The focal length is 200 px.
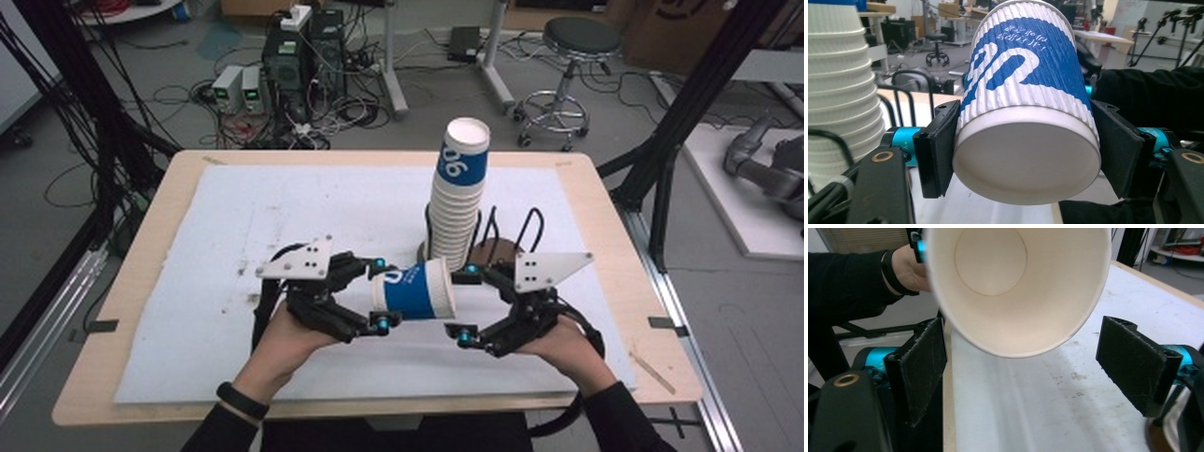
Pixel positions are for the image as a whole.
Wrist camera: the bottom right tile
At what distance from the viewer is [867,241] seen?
5.154ft

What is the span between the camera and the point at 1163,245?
253.4cm

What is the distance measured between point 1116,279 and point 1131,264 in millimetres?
1007

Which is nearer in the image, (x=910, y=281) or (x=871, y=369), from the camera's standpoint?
(x=871, y=369)

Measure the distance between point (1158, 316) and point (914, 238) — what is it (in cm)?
45.1

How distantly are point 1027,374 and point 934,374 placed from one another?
218mm

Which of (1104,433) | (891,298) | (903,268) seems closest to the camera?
(1104,433)

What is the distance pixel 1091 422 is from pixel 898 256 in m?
0.32

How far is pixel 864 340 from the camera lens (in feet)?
5.79

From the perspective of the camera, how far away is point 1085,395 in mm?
264

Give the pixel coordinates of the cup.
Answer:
(1018, 284)

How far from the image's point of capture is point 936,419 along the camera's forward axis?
0.25 meters

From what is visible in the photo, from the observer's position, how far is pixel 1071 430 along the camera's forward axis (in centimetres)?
22.9

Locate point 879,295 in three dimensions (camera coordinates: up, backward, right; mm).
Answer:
(69, -317, -199)

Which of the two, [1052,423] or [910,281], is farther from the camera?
[910,281]

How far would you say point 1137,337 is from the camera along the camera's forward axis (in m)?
0.08

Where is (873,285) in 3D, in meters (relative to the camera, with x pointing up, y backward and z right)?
(0.082, -0.305, -0.200)

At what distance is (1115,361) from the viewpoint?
95 millimetres
